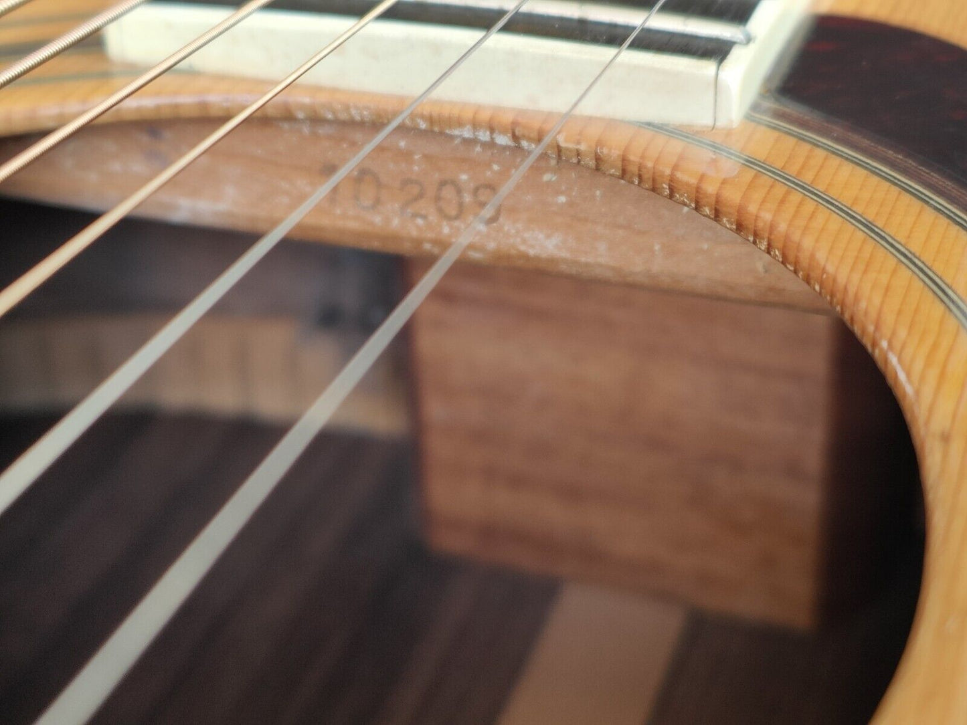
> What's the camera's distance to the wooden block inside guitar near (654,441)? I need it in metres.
~0.224 meters
